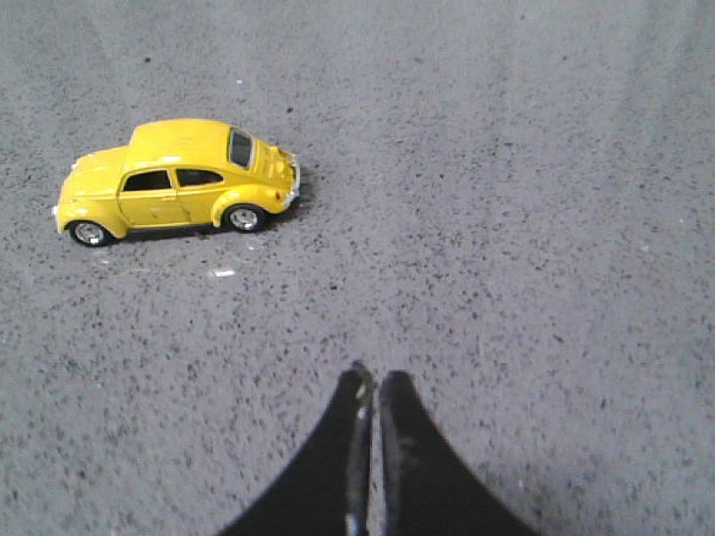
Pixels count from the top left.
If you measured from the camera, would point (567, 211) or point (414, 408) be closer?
point (414, 408)
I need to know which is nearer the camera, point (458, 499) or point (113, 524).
point (458, 499)
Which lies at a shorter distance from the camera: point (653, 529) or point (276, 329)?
point (653, 529)
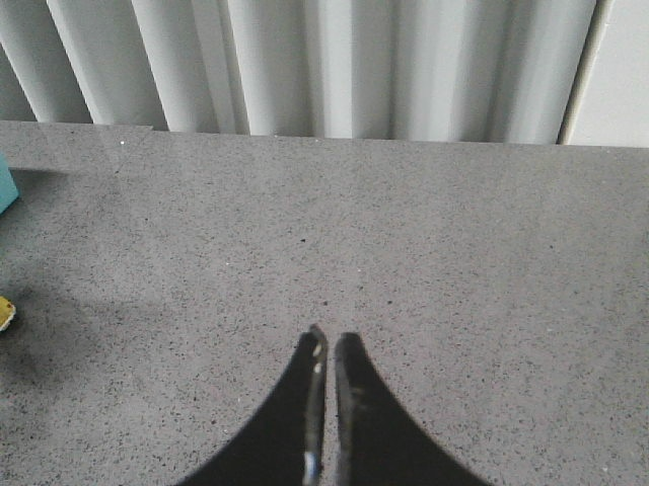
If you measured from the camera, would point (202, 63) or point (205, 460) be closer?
point (205, 460)
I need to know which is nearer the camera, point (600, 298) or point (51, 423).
point (51, 423)
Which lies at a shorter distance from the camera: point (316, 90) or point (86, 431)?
point (86, 431)
